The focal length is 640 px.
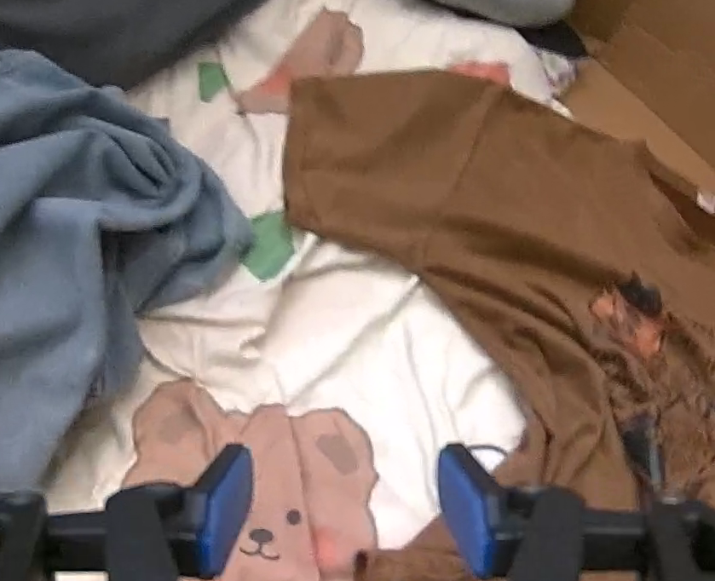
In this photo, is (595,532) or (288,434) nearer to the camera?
(595,532)

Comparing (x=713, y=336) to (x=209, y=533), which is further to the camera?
(x=713, y=336)

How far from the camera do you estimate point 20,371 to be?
339mm

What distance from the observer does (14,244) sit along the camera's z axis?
0.344 meters

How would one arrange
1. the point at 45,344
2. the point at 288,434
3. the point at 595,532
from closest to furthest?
1. the point at 595,532
2. the point at 45,344
3. the point at 288,434

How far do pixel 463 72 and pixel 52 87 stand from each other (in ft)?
1.206

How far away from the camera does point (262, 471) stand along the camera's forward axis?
403mm

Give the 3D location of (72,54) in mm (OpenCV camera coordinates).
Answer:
(-236, -199, 459)

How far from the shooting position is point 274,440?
1.365ft

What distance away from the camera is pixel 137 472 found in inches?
15.25

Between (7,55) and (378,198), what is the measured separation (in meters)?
0.317

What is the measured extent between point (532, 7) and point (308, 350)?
1.436 ft

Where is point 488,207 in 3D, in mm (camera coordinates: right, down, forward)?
(114, -72, 534)

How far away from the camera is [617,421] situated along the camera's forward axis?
47.0cm

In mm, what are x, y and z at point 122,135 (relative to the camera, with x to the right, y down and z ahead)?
(-170, -113, 425)

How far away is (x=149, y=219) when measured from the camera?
0.397 metres

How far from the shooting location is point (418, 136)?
0.550 meters

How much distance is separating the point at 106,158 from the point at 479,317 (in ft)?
1.002

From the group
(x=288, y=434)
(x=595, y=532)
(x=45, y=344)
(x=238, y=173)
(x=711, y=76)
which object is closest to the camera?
(x=595, y=532)

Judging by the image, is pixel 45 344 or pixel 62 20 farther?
pixel 62 20

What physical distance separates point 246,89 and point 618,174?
15.19 inches

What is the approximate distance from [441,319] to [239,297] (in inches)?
6.29

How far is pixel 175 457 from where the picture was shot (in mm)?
397
